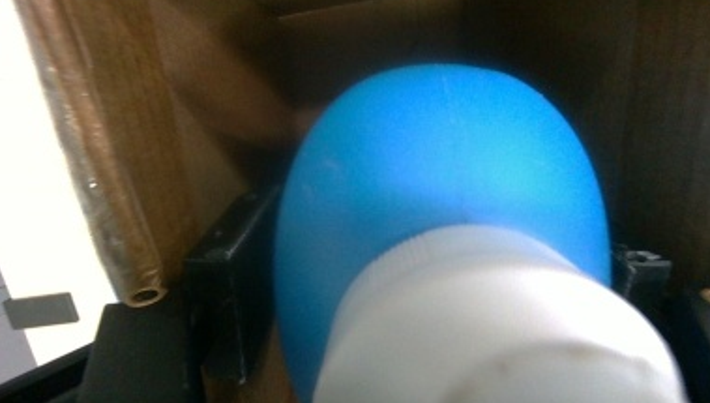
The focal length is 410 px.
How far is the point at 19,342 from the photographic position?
0.28 m

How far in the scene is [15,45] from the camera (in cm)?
22.7

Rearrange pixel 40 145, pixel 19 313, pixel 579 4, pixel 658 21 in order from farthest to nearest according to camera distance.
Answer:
pixel 19 313, pixel 40 145, pixel 579 4, pixel 658 21

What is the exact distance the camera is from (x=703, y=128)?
0.06 metres

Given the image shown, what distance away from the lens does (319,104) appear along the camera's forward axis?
21.2cm

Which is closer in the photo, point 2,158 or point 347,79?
point 347,79

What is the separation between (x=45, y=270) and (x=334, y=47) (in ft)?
0.75

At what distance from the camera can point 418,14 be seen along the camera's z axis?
20.1 centimetres

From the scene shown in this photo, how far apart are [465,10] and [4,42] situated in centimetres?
24.8

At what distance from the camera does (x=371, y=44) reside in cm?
20.5

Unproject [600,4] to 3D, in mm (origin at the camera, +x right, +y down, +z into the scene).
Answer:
(59, -47, 96)

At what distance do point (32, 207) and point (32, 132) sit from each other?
0.05 meters

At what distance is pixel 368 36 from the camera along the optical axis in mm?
205

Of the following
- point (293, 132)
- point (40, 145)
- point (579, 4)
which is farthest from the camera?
point (40, 145)

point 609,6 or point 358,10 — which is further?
point 358,10

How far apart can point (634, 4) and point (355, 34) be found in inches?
5.53

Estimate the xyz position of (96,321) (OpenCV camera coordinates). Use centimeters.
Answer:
(-17.0, 7.9, 27.0)

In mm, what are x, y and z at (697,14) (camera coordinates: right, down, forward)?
(60, -33, 69)

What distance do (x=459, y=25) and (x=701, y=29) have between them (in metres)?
0.14

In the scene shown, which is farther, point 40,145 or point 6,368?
point 6,368

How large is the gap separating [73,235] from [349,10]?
0.700 ft

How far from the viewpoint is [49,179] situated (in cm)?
24.6

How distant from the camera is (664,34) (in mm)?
76
